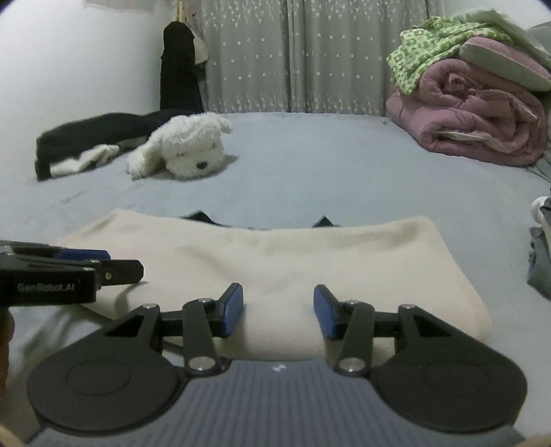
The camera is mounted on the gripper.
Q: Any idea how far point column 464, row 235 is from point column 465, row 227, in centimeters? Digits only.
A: 2.3
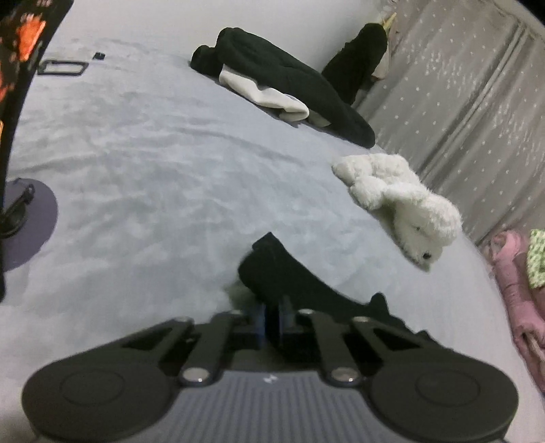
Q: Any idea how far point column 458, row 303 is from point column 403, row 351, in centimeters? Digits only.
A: 45.7
